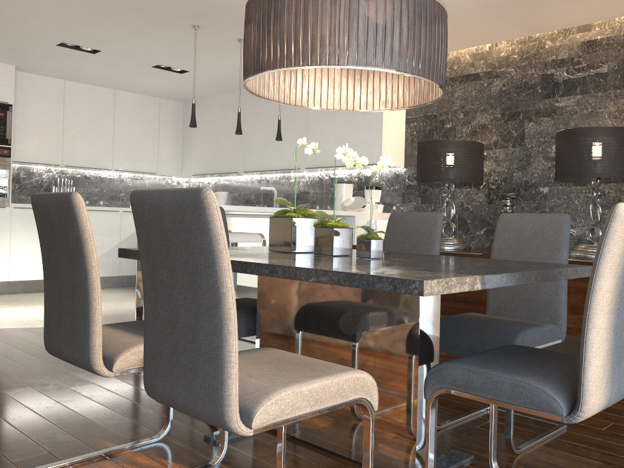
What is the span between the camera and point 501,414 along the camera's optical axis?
2805 millimetres

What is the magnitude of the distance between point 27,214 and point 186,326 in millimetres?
6188

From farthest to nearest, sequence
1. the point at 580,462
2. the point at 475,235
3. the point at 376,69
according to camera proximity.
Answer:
the point at 475,235 → the point at 580,462 → the point at 376,69

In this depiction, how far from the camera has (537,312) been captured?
266 centimetres

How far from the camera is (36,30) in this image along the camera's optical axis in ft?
17.9

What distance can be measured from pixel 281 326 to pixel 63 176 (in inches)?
241

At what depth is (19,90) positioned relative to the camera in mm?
7091

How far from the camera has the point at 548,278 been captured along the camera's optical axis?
190 centimetres

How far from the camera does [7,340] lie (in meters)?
4.44

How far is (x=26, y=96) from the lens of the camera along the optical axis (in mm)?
7144

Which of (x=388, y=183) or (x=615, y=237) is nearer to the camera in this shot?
(x=615, y=237)

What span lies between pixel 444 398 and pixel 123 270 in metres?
5.57

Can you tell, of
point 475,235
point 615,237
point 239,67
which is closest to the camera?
point 615,237

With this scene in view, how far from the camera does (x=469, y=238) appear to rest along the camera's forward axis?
5467 mm

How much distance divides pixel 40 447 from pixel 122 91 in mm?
6239

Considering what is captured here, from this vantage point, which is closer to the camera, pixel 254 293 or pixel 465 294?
pixel 465 294

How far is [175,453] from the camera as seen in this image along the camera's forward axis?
2.35 metres

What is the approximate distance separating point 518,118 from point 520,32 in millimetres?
739

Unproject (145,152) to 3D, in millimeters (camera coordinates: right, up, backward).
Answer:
(-2186, 1074, -8135)

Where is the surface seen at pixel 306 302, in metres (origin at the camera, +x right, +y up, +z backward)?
(-0.02, -0.27, -2.43)

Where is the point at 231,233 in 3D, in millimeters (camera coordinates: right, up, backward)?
(-547, 6, -4199)

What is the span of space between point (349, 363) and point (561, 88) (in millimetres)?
3634

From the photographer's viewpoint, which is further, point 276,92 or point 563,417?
point 276,92
